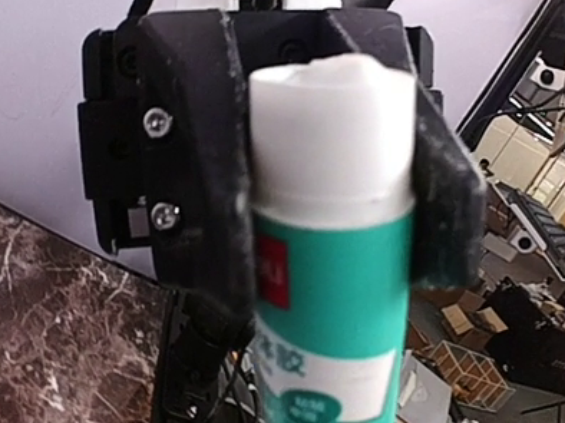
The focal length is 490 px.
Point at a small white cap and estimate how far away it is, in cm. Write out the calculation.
Position in the image: (331, 119)
Endpoints: (251, 141), (413, 141)
Size in pixels = 413 - 251 = 162 px
Real size ≈ 2.0 cm
Distance = focal length · real size / size in pixels = 490 · 2.0 / 162 = 6.0 cm
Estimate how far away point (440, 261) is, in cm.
6.2
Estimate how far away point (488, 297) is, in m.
3.76
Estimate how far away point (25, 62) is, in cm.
57.4
